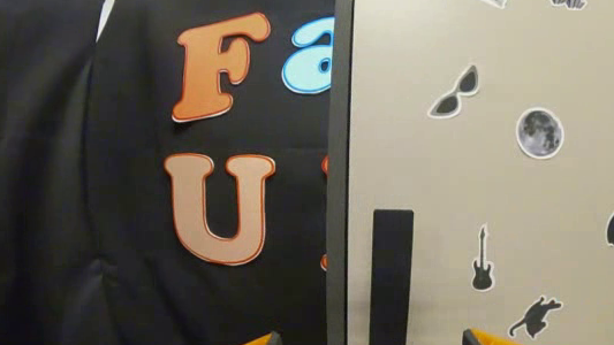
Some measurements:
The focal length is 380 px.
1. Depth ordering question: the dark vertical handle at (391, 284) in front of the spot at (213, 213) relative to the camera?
Yes
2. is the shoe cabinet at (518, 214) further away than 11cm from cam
Yes
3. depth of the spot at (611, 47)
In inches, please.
9.9in
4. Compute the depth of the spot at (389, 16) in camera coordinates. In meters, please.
0.291m
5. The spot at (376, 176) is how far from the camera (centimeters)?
28.8cm
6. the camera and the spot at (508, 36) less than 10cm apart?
No
